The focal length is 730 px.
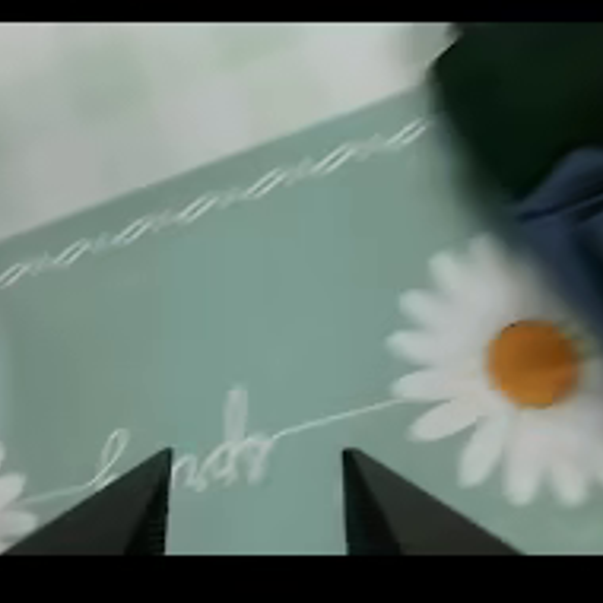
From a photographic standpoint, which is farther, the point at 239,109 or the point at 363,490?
the point at 239,109

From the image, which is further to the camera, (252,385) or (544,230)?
(252,385)

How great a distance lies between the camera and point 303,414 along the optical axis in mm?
341

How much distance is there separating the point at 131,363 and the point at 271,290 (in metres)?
0.081

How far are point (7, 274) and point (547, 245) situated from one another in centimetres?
26.5

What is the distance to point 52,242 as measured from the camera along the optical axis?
0.372 meters

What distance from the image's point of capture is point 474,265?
1.081ft

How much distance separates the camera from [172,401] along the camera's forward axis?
0.355 m

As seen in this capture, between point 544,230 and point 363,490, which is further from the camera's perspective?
point 544,230

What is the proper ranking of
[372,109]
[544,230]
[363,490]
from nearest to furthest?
[363,490] < [544,230] < [372,109]

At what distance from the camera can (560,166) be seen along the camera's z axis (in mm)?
292

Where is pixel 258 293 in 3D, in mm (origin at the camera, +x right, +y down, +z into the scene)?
(-21, -4, 349)

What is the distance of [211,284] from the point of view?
0.354 meters

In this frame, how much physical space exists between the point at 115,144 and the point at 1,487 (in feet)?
0.623

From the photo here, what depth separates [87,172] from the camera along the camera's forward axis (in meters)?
0.370

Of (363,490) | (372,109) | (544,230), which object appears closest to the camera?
(363,490)

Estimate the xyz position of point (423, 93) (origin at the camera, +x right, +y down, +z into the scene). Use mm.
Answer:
(55, -95, 340)

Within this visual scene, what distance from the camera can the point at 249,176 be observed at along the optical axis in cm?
35.3

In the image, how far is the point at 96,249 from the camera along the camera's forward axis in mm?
367

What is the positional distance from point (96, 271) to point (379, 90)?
0.164m

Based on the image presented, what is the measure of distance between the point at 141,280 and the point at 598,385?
215 millimetres

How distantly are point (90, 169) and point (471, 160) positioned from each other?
0.187 meters

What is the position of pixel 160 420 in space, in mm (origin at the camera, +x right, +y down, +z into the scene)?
(-70, 59, 356)
